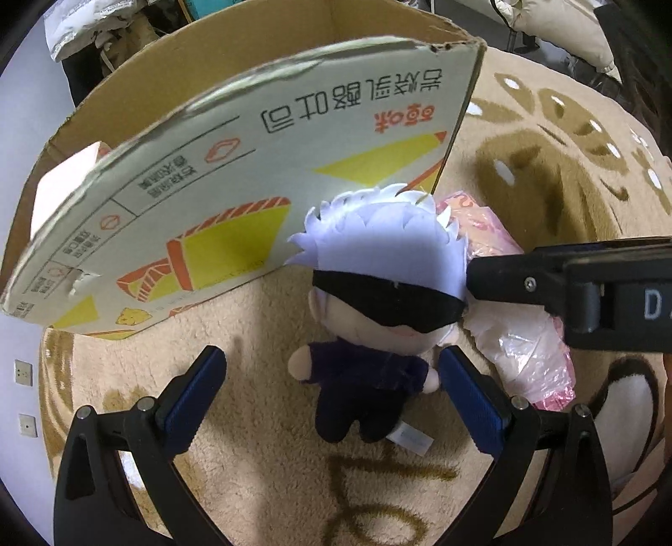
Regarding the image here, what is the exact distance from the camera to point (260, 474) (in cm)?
10.5

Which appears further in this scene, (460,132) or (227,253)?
(460,132)

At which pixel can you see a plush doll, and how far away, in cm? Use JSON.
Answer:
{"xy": [378, 311], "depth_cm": 9.0}

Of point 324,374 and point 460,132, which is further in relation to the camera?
point 460,132

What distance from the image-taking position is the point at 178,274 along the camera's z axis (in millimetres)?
104

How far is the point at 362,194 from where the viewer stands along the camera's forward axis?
0.103 m

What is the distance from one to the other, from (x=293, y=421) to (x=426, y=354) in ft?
0.247

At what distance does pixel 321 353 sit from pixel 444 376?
0.054 m

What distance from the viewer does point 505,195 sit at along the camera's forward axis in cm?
14.4

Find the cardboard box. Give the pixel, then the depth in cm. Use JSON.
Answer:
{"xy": [261, 168], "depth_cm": 7.1}

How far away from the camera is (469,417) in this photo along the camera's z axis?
0.073 meters

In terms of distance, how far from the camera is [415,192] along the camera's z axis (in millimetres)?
108

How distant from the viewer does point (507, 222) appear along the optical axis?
0.138 metres

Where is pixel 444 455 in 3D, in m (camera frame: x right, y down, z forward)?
(0.058, 0.093, 0.099)

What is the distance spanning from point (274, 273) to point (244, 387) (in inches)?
2.65

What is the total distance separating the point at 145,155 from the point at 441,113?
9.4 cm

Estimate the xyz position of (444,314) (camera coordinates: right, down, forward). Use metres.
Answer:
(0.043, 0.016, 0.093)

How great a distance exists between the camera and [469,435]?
0.101m
